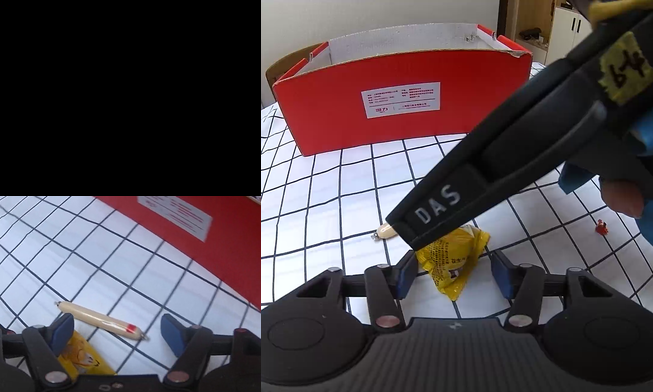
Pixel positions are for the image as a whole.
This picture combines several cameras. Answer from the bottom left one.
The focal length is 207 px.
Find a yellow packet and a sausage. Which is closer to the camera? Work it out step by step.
Yellow packet: pixel (84, 358), depth: about 14.6 cm
Sausage: pixel (102, 321), depth: about 17.9 cm
Depths: 14.6 < 17.9
Closer to the camera: yellow packet
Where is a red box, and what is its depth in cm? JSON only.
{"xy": [234, 252], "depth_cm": 15.4}
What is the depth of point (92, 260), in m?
0.225
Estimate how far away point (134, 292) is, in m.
0.200
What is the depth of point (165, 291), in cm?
19.8
